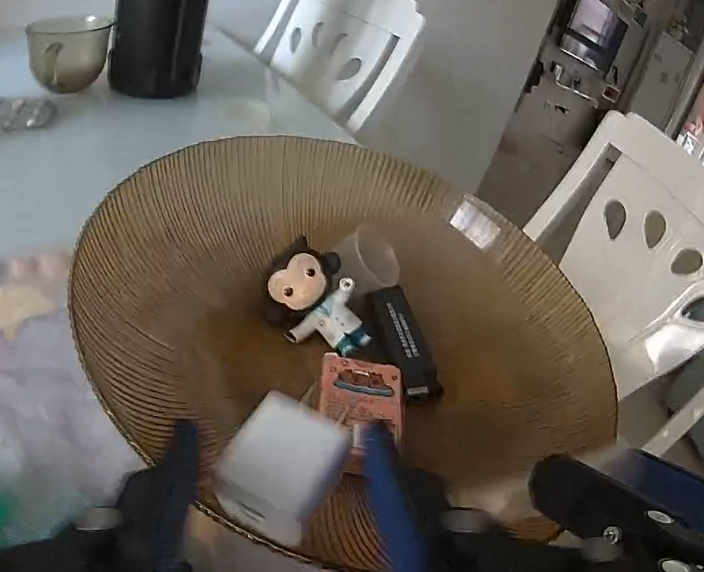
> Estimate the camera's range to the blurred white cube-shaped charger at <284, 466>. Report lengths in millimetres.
94 millimetres or so.
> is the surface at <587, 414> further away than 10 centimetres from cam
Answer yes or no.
Yes.
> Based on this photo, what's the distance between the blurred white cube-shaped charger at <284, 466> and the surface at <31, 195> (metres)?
Just about 0.31 metres.
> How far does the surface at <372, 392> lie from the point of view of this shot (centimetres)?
I'd say 22 centimetres.
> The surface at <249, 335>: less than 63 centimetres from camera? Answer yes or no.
Yes.
